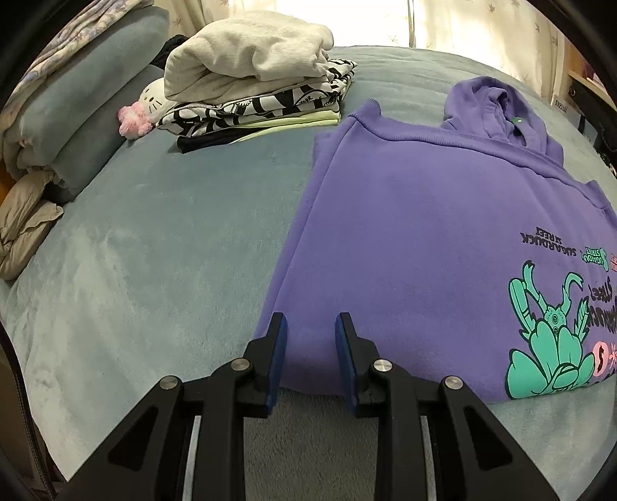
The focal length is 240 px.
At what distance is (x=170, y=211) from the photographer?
226 millimetres

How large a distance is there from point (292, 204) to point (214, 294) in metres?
0.098

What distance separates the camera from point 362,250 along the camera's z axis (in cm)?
14.2

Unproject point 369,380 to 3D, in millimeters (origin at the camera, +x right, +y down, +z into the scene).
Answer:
(22, 41, 73)

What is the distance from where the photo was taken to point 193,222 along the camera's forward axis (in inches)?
8.15

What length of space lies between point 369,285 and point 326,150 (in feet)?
0.393

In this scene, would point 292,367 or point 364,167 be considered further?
point 364,167

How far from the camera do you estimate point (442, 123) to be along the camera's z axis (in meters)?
0.254

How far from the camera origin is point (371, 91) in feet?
1.127

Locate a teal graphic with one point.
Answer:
[547,354]

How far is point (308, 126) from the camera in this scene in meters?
0.287

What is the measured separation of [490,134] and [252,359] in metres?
0.378

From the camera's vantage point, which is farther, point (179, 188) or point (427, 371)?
point (179, 188)

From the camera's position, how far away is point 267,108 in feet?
0.910

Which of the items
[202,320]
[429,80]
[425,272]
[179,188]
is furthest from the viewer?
[429,80]

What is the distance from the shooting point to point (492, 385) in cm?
8.2

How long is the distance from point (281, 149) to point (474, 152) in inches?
8.45

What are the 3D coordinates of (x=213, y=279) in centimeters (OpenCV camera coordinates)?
(-7.0, 1.3, 16.7)
